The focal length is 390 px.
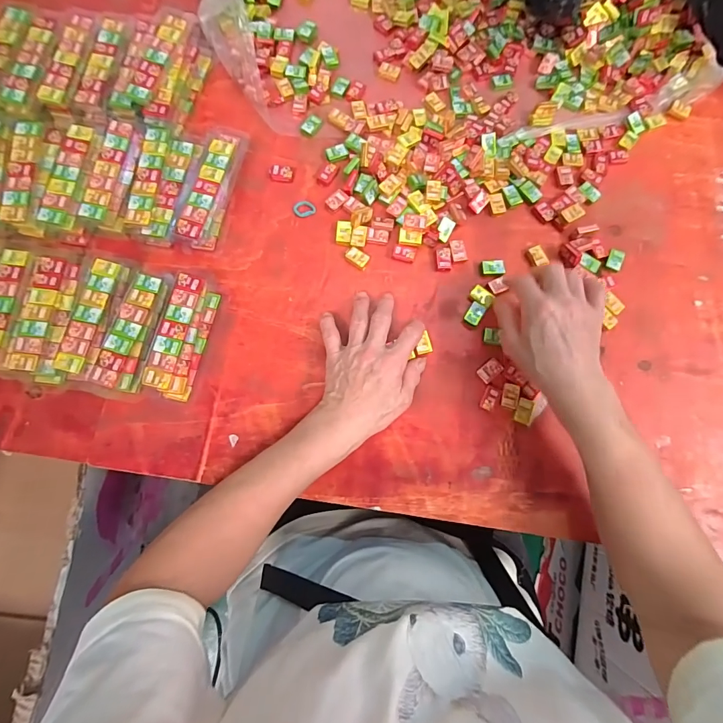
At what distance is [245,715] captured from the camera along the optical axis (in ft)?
0.80

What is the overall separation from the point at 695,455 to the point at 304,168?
21.29 inches

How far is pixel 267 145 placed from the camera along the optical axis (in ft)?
1.58

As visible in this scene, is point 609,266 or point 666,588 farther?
point 609,266

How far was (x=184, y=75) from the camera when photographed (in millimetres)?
469

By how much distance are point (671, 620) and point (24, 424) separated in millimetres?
598

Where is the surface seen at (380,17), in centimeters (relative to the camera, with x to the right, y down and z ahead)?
(2.5, -45.6, 52.3)

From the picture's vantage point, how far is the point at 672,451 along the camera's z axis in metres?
0.42

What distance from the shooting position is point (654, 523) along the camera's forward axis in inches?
12.07

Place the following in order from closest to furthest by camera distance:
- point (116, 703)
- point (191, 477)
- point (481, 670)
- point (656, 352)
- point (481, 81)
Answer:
1. point (116, 703)
2. point (481, 670)
3. point (191, 477)
4. point (656, 352)
5. point (481, 81)

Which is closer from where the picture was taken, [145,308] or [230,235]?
[145,308]

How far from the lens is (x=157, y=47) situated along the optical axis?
45.2cm

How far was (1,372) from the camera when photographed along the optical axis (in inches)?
15.34

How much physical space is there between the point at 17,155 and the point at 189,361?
0.30 m

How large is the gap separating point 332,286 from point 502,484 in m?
0.28

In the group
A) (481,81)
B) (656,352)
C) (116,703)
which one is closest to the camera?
(116,703)

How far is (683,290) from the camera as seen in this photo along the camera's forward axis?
45.5cm

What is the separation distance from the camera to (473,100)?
0.49 m

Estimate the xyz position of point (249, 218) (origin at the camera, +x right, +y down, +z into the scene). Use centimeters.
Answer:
(-13.0, -16.6, 45.8)

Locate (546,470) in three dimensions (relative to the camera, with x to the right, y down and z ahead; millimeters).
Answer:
(192, 113, 409)

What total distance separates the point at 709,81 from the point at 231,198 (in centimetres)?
61.2

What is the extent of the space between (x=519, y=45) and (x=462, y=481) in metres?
0.56

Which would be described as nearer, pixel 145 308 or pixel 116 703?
pixel 116 703
